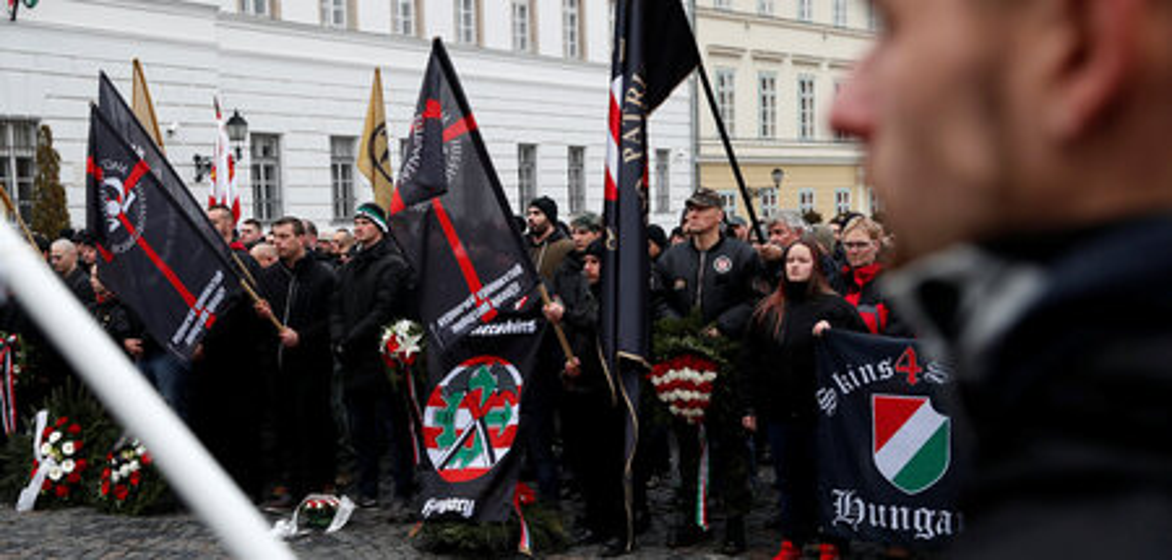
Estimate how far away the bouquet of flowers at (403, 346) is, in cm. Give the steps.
Edges: (400, 319), (400, 368)
Actual size ≈ 33.2 cm
Apparent size = 368 - 319 = 49 px
Focal length ≈ 1190 px
Distance from the camera = focal length × actual size / apparent size = 1190 × 33.2 / 49 = 806.3 cm
